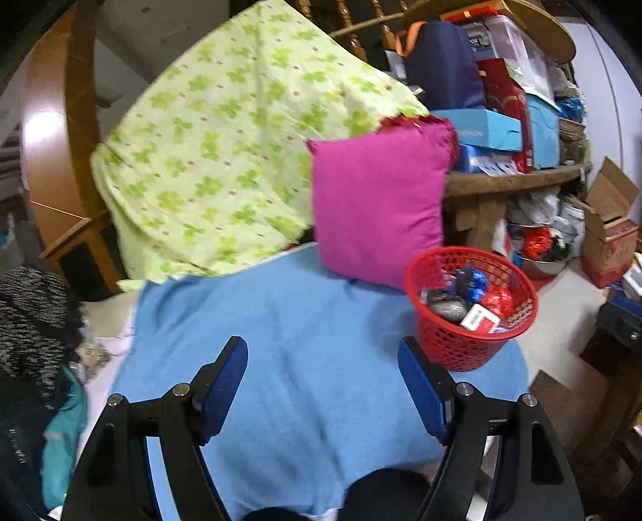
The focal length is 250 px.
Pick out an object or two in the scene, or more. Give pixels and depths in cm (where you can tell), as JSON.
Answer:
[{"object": "blue wrapper", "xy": [477, 280]}, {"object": "red-and-white carton", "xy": [479, 319], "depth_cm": 30.2}, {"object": "red mesh basket", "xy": [461, 344]}, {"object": "green floral quilt", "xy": [225, 160], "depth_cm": 98.3}, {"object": "blue blanket", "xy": [289, 320], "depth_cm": 56.7}, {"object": "red crumpled wrapper", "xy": [500, 299], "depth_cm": 34.4}]

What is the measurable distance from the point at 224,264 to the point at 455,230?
2.822ft

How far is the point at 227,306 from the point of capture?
2.284 feet

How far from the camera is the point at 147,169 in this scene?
34.10 inches

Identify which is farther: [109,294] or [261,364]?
[109,294]

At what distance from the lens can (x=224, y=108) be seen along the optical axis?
889mm

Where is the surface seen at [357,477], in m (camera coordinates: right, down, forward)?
(0.053, 0.294, 0.266)

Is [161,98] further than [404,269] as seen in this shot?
Yes

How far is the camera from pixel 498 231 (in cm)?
71.3

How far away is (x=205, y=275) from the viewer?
919mm

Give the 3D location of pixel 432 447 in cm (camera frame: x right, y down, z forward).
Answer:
(17.5, 26.8, 28.7)

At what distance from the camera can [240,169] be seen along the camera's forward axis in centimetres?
101.7

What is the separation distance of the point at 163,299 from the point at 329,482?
0.731 metres

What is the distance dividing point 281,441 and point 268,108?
104.7cm

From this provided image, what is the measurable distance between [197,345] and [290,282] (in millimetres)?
328

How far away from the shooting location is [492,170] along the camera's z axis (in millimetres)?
526

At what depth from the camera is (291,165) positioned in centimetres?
89.1
